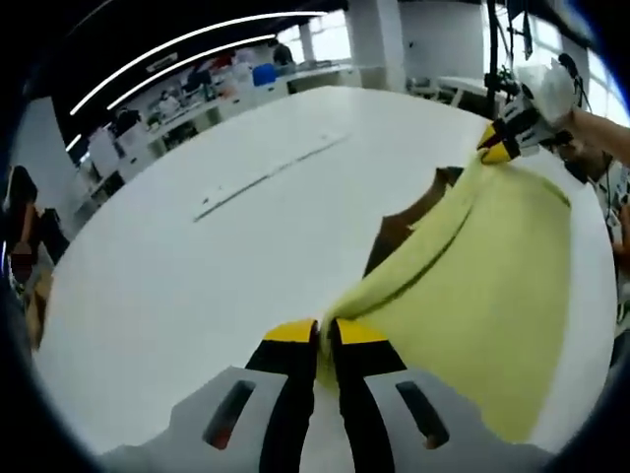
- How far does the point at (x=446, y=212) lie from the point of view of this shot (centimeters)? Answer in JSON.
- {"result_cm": 17.4}
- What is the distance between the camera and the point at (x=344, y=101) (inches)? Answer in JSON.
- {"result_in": 22.2}
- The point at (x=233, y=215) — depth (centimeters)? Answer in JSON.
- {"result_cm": 24.1}
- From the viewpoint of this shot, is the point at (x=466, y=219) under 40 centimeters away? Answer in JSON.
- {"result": true}
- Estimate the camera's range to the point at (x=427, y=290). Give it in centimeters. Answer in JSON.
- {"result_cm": 13.1}
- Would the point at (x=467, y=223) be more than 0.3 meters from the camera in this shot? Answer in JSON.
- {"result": false}
